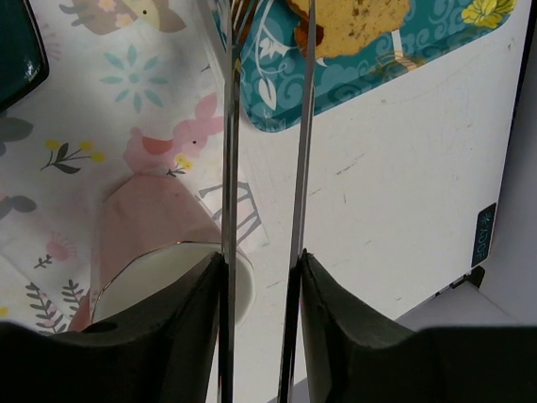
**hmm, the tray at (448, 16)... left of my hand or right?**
right

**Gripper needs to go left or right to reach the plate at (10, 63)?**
left

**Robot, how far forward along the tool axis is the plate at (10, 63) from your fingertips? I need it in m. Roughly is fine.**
0.09

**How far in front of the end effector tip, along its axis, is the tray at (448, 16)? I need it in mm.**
245

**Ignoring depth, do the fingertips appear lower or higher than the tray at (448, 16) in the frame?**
lower

